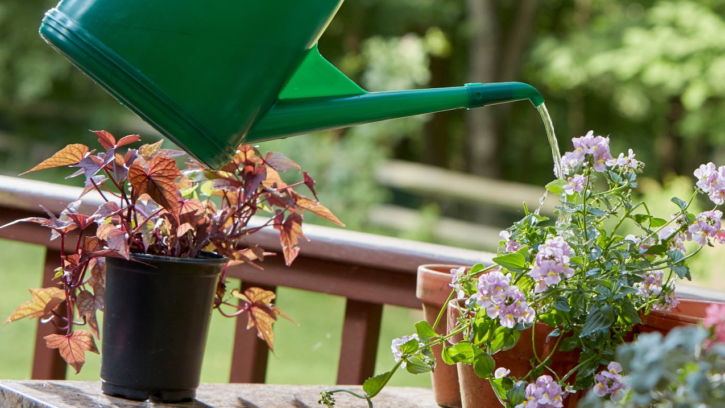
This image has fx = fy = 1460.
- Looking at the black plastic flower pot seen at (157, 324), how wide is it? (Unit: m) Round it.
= 0.1
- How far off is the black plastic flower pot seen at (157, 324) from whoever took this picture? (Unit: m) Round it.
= 1.5
